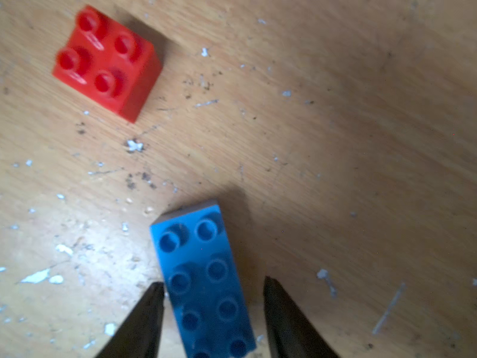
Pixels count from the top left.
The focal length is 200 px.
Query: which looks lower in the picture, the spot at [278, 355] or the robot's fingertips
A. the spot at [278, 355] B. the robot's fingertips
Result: A
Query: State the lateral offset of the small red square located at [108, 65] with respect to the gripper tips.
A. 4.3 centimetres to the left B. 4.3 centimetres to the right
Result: A
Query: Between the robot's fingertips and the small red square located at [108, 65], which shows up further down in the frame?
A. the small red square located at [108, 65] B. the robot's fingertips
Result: B
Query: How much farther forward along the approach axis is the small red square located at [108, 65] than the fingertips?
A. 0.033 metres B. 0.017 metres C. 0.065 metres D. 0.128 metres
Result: A
